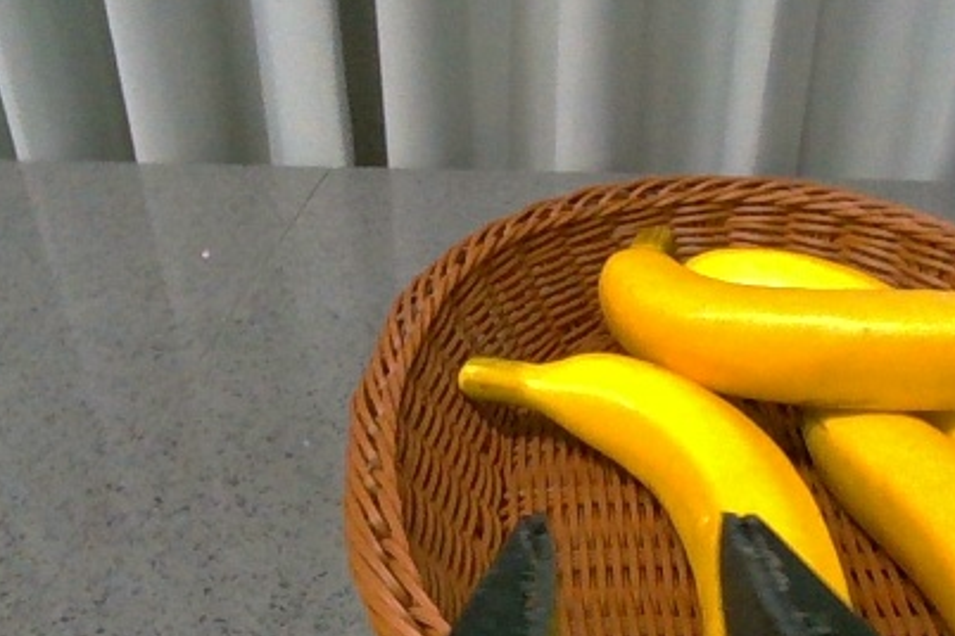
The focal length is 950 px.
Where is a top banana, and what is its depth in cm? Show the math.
Position in the image: (882, 350)
Edges: (845, 407), (865, 290)
Size in pixels = sqrt((865 - 845)**2 + (407 - 290)**2) = 119 px
Real size ~ 4.1 cm
Depth = focal length * real size / size in pixels = 950 * 4.1 / 119 = 32.7 cm
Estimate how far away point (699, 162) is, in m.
0.675
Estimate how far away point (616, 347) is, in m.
0.412
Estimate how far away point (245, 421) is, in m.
0.387
